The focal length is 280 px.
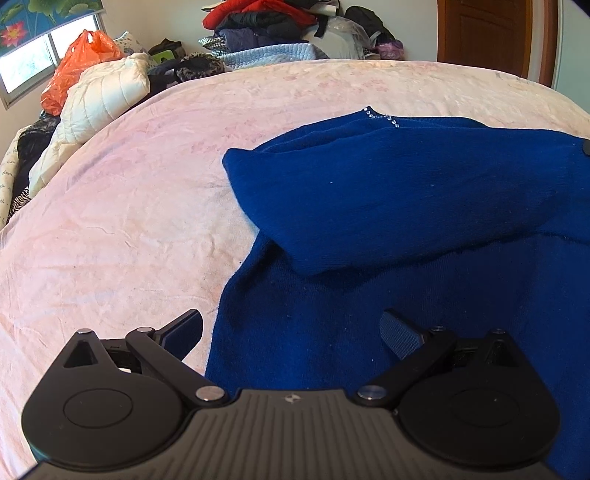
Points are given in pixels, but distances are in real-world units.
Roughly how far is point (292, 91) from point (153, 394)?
1.596 ft

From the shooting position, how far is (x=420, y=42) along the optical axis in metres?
1.615

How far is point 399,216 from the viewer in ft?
0.626

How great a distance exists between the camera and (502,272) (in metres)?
0.155

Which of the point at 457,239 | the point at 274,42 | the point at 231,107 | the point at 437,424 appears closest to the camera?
the point at 437,424

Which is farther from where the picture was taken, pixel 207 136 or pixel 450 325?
pixel 207 136

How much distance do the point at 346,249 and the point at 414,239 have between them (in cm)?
5.0

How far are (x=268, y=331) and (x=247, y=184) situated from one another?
4.98 inches

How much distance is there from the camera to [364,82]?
1.412ft

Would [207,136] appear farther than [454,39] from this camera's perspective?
No

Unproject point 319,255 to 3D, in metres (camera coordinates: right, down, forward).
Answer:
(0.018, 0.007, 0.184)

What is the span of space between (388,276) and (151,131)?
1.489 ft

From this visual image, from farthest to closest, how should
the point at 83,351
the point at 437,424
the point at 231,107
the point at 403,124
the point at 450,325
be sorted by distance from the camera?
the point at 231,107 → the point at 403,124 → the point at 450,325 → the point at 83,351 → the point at 437,424

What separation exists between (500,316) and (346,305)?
0.344ft

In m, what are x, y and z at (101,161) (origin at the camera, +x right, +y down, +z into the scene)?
(-0.338, -0.149, 0.388)

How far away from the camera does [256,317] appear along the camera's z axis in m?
0.172

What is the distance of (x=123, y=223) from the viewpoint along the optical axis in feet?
0.862

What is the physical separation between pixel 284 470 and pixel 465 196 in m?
0.227

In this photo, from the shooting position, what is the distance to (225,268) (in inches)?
8.14

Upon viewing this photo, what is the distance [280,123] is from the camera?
347 millimetres

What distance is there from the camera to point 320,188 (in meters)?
0.211

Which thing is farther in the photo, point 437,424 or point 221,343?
point 221,343

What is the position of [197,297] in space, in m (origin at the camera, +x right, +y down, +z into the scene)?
(-0.069, 0.038, 0.192)
